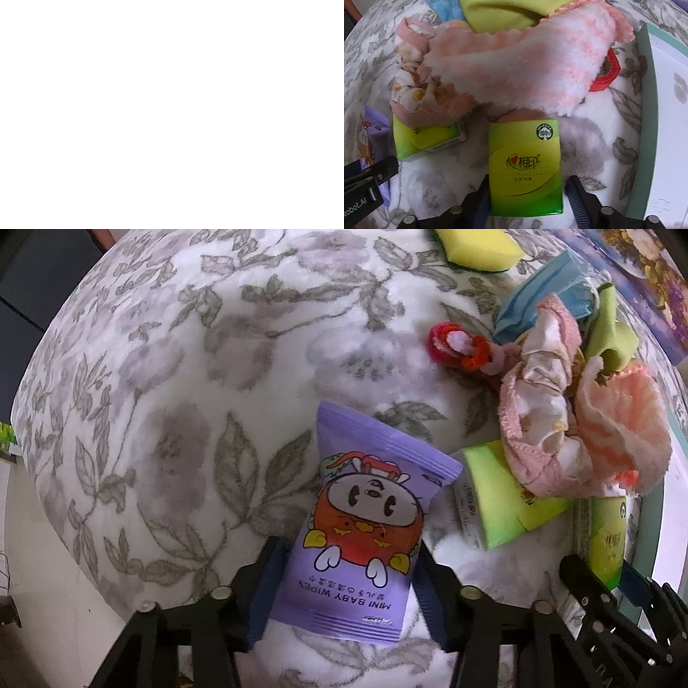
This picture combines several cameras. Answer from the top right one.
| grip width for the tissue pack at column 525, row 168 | 45 millimetres |
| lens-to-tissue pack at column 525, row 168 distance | 102 millimetres |
